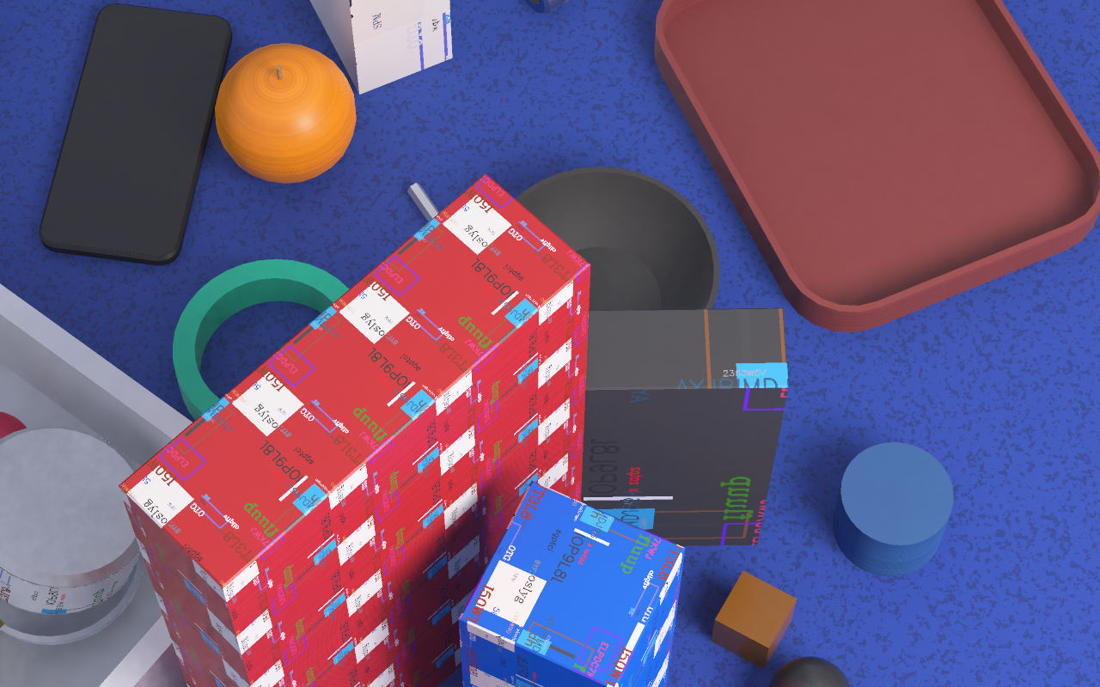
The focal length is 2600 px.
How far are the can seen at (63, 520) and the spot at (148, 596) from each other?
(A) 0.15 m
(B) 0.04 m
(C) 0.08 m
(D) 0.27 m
(C) 0.08 m
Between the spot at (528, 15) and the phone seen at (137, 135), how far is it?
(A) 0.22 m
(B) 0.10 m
(A) 0.22 m
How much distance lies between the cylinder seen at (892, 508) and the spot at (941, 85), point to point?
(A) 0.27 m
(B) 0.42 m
(A) 0.27 m
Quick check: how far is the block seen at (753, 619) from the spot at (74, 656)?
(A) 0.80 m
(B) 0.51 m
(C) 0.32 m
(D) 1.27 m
(C) 0.32 m
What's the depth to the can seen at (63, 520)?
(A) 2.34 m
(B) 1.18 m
(B) 1.18 m
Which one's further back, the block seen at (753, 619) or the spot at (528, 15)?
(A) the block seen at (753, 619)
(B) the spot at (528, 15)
(B) the spot at (528, 15)
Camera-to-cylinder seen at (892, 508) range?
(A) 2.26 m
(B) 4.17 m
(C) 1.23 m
(C) 1.23 m
